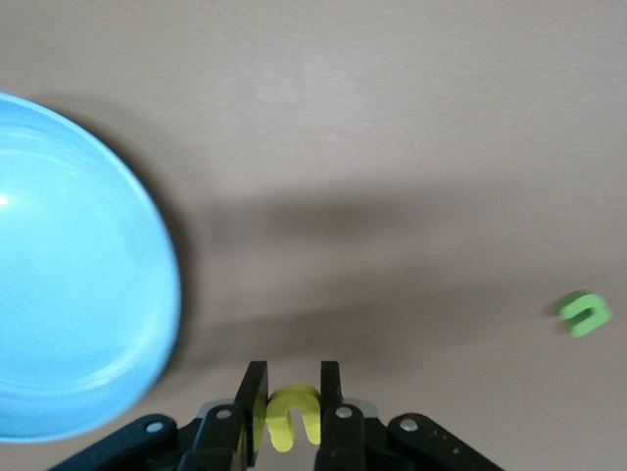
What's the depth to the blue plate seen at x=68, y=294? about 0.22m
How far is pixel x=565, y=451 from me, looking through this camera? about 0.25m
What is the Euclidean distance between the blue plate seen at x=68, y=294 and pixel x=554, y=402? about 0.31m
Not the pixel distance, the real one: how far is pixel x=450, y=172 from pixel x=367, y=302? about 0.09m
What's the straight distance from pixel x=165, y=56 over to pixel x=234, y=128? about 0.05m
